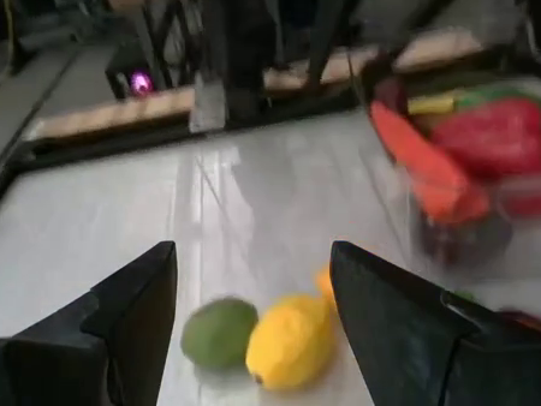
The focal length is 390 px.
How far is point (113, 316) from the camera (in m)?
0.065
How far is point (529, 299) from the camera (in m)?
0.272
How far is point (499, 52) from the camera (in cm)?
51.0
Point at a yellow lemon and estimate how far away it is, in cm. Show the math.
Position in the image: (290, 352)
Endpoints: (249, 342), (334, 342)
Span in the image = 334 - 249 = 85 px
True span: about 5.5 cm
Depth = focal length * true span / span in the image = 390 * 5.5 / 85 = 25.2 cm
